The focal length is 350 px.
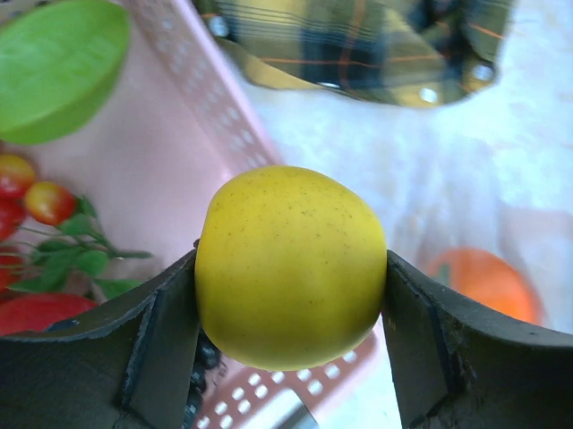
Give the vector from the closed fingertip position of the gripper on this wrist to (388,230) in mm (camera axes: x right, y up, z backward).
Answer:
(87, 5, -168)

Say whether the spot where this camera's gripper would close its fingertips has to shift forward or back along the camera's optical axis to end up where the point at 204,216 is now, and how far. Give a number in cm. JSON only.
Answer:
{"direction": "forward", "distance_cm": 10.3}

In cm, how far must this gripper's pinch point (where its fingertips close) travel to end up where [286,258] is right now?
4.2

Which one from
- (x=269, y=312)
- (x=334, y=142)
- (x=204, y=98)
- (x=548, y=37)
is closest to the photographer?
(x=269, y=312)

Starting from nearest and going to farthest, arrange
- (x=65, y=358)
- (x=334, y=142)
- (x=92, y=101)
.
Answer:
(x=65, y=358), (x=92, y=101), (x=334, y=142)

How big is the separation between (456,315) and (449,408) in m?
0.021

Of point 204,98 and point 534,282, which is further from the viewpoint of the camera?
point 534,282

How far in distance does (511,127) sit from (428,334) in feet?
1.201

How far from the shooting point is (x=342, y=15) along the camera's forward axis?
0.823ft

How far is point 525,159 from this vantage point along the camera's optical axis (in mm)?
381

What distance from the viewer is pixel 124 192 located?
0.759ft

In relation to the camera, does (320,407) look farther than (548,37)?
No

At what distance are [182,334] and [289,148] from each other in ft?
0.627

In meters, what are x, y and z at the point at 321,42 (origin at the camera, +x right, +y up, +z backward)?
(0.024, 0.134, -0.270)

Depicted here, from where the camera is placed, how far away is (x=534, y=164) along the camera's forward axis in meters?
0.387

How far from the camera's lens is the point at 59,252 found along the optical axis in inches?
8.05

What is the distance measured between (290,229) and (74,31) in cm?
16.4

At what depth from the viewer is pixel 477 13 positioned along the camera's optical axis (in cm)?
29.9

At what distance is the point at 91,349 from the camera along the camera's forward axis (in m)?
0.063

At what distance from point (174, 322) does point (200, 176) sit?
158 mm

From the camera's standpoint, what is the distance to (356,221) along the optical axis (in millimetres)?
118

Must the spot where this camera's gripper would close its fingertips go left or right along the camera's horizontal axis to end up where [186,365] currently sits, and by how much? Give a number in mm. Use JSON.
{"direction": "left", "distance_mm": 36}

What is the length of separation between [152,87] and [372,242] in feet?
0.636

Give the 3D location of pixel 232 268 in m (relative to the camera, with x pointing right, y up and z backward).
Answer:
(-0.018, -0.017, -0.109)

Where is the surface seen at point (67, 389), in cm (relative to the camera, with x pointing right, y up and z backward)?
(-3.8, -2.9, -5.8)

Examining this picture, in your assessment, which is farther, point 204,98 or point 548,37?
point 548,37

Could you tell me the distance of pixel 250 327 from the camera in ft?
0.356
